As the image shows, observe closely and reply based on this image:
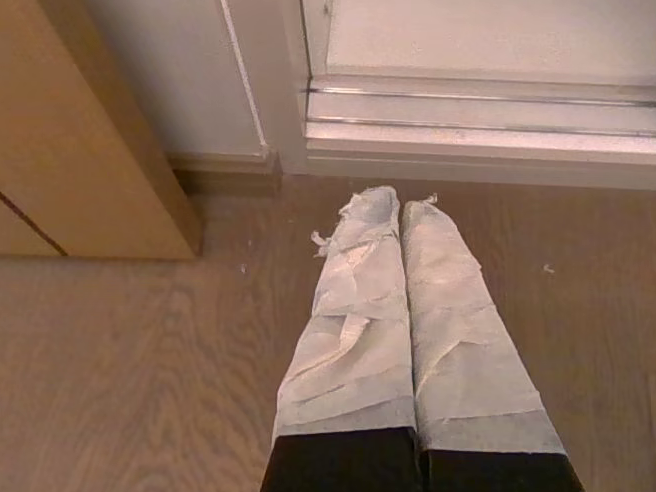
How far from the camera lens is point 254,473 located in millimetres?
692

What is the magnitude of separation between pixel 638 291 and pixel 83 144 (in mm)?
621

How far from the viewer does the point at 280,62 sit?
24.67 inches

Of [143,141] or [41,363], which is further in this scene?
[41,363]

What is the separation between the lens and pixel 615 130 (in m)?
0.757

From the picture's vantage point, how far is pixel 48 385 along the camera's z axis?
0.740m

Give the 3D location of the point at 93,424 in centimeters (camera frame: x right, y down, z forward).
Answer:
(-26.0, 19.8, 72.1)

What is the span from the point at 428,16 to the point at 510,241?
307 mm

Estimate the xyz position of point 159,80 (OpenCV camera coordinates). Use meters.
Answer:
(-0.166, -0.164, 0.642)

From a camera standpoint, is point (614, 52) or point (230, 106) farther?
point (614, 52)

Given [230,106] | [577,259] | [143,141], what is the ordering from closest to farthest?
[143,141], [230,106], [577,259]

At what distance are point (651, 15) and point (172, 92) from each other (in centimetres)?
60.6

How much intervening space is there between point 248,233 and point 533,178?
1.184 ft

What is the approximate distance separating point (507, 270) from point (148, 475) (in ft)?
1.530

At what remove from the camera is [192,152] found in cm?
76.9

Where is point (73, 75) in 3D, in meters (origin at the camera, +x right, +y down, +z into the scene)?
(-0.176, -0.118, 0.449)

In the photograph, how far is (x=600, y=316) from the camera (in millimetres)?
743

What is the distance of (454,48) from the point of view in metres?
0.809

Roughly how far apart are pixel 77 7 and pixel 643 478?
683 mm

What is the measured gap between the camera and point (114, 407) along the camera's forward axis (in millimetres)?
727

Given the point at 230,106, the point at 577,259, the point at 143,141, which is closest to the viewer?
the point at 143,141

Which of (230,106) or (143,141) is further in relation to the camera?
(230,106)

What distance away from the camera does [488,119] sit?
77.2 cm
